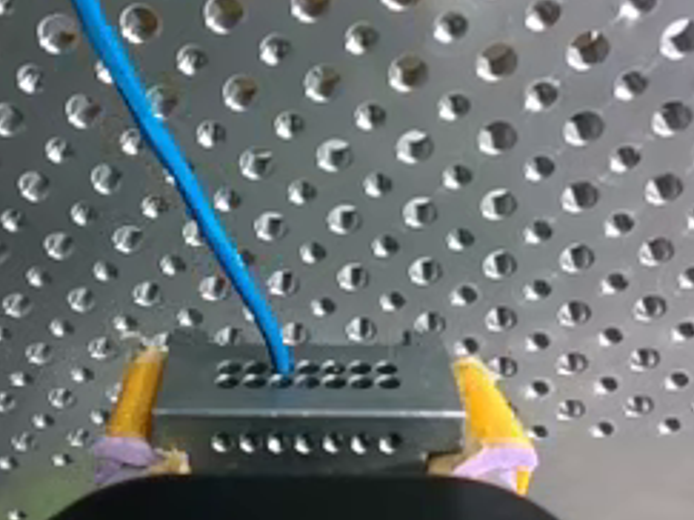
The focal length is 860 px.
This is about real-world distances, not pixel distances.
The spot at (44, 207) and the spot at (169, 404): distance? A rough figure will do.
Answer:
The real-world distance between the spot at (44, 207) and the spot at (169, 404) is approximately 134mm.
In terms of depth, which comes first from the camera: the spot at (44, 207) or the spot at (247, 430)?
Answer:
Measured from the camera, the closer of the spot at (44, 207) and the spot at (247, 430) is the spot at (247, 430).
delta depth the spot at (129, 238) vs the spot at (461, 384)? A rough figure will do.
Answer:
The spot at (129, 238) is more remote from the camera than the spot at (461, 384) by 110mm.
